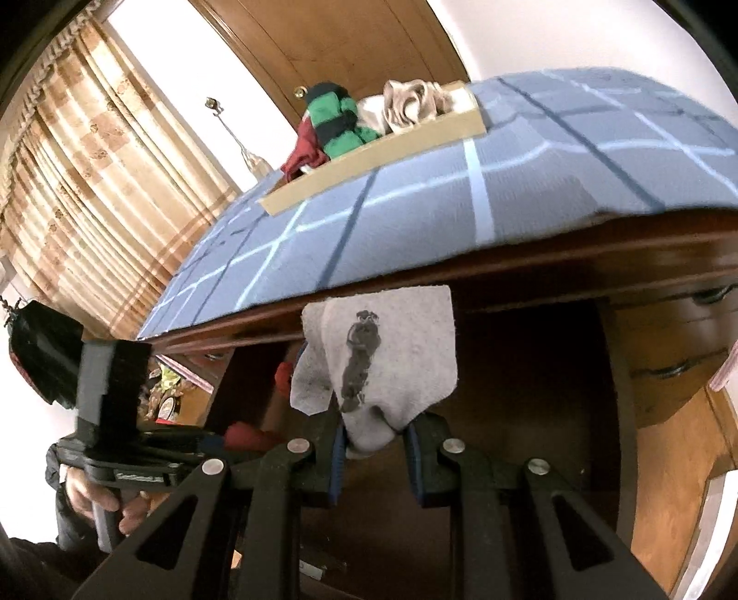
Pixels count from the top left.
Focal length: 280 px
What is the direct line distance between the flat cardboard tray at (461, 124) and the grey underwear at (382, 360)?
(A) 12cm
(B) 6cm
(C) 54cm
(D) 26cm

(D)

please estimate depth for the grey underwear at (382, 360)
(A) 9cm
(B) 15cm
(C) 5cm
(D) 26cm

(A)

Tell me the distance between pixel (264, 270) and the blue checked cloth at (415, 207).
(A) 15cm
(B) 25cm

(A)

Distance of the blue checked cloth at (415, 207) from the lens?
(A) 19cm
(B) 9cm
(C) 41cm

(A)

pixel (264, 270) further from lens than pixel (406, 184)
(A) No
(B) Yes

(B)

